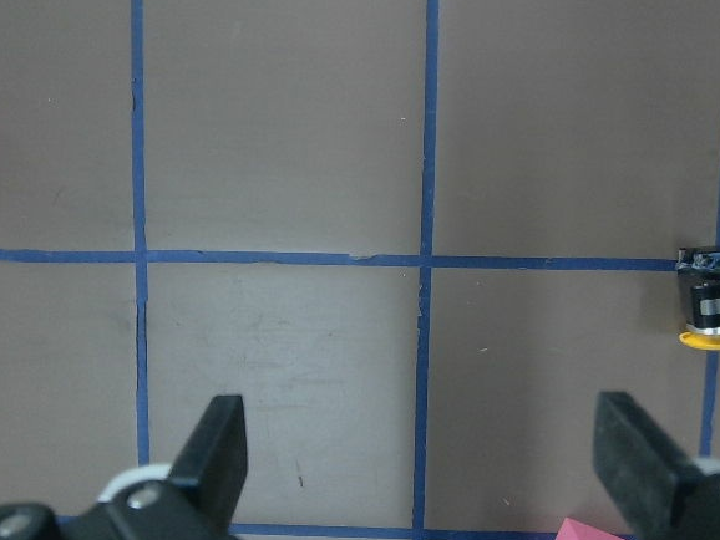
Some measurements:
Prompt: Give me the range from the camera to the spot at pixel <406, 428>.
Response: About 50 cm.

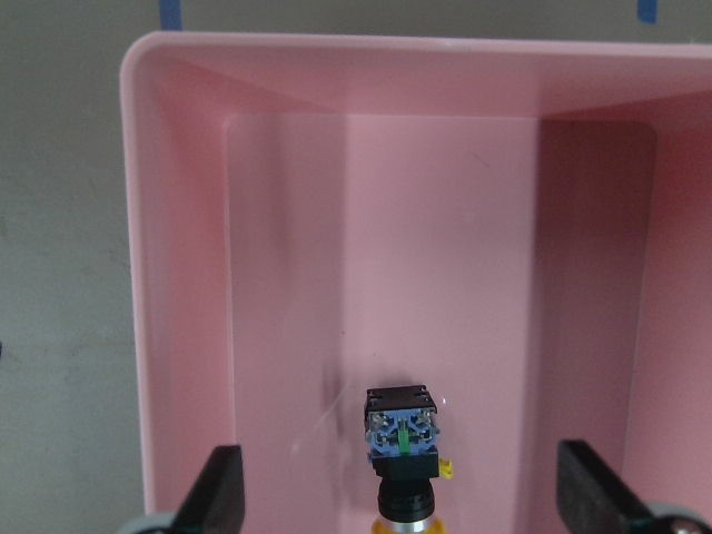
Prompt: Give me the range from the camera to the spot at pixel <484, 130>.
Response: About 26 cm.

